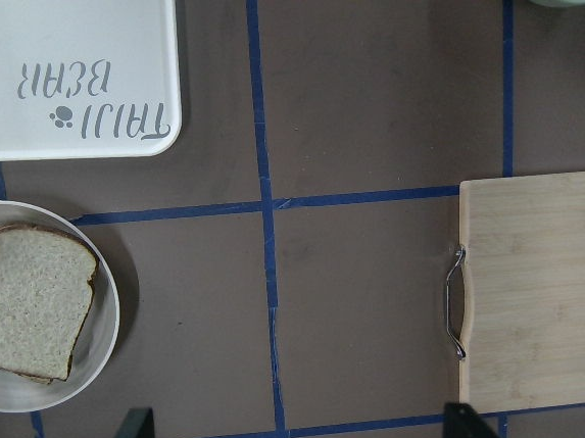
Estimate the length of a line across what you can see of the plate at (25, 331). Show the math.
Actual size ≈ 19.7 cm
Opposite edges: (25, 203), (25, 410)
Size in pixels = 410 - 203 = 207 px
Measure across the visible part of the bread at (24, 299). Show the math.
Actual size ≈ 13.4 cm
Opposite edges: (2, 369), (47, 228)
Size in pixels = √((47 - 2)² + (369 - 228)²) = 148 px
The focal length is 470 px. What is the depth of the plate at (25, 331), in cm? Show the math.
Depth = focal length × actual size / size in pixels = 470 × 19.7 / 207 = 44.7 cm
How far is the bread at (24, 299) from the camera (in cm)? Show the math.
Depth = focal length × actual size / size in pixels = 470 × 13.4 / 148 = 42.6 cm
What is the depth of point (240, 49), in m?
0.429
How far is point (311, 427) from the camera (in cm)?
49.1
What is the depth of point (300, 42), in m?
0.431
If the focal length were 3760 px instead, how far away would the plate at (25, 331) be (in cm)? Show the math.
Depth = focal length × actual size / size in pixels = 3760 × 19.7 / 207 = 357.8 cm
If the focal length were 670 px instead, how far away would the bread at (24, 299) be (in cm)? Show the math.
Depth = focal length × actual size / size in pixels = 670 × 13.4 / 148 = 60.7 cm
